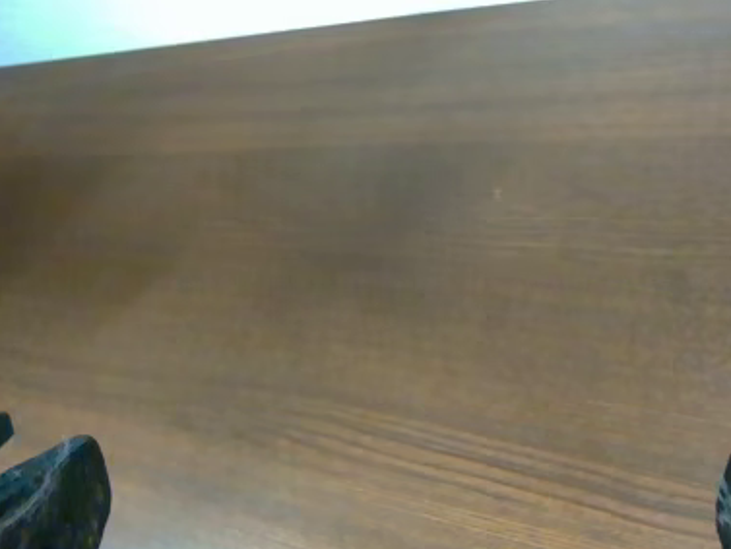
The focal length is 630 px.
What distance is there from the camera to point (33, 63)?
0.901 m

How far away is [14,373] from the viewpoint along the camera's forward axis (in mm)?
681

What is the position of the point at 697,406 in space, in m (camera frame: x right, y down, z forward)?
(0.210, 0.083, 0.383)

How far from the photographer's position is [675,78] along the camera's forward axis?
467mm

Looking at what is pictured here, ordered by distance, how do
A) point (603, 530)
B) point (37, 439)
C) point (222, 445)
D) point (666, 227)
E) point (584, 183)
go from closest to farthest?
1. point (603, 530)
2. point (666, 227)
3. point (584, 183)
4. point (222, 445)
5. point (37, 439)

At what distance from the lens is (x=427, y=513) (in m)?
0.437

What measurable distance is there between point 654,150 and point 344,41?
33.9 cm

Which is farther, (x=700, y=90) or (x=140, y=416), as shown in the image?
(x=140, y=416)

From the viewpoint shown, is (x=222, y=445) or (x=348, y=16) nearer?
(x=222, y=445)

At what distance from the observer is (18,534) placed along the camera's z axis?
0.078m

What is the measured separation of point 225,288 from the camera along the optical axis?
0.596m

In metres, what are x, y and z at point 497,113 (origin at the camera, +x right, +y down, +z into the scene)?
(0.114, -0.138, 0.529)

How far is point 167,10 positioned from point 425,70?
321 mm

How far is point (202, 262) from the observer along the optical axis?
2.034 feet

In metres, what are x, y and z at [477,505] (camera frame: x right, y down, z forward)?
(0.076, 0.155, 0.424)

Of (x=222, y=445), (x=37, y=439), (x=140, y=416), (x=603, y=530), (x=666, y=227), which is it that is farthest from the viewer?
(x=37, y=439)

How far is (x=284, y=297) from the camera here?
561 mm

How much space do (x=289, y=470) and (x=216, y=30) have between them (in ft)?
1.632

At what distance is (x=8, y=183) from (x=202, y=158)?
30.8cm

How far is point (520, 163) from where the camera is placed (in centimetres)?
50.2

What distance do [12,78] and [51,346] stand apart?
460 millimetres

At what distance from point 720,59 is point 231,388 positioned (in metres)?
0.475

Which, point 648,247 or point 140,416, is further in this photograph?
point 140,416
